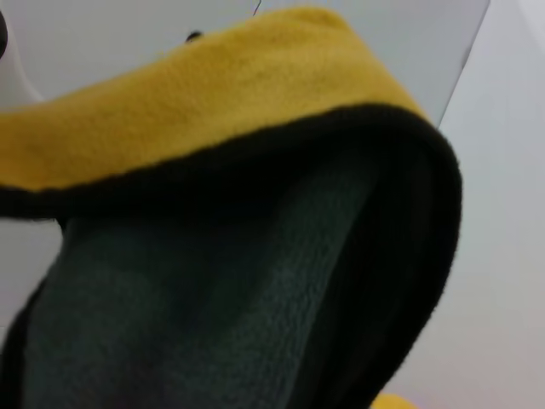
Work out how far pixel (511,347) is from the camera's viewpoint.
59.7 cm
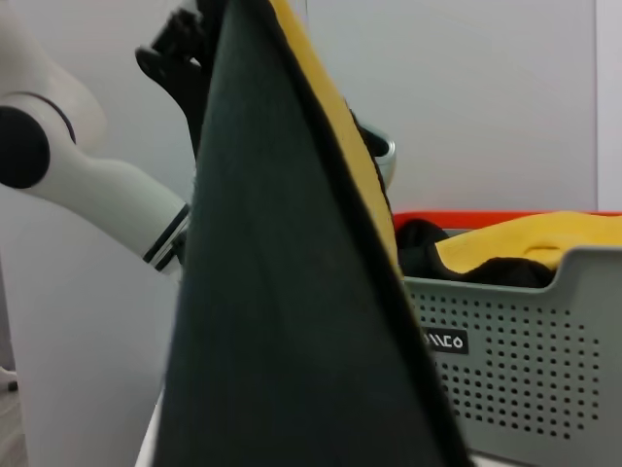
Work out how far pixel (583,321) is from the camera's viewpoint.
44.9 cm
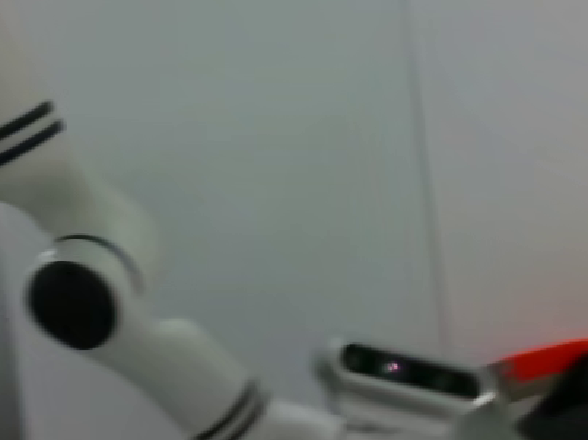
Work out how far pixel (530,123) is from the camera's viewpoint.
81.2 cm
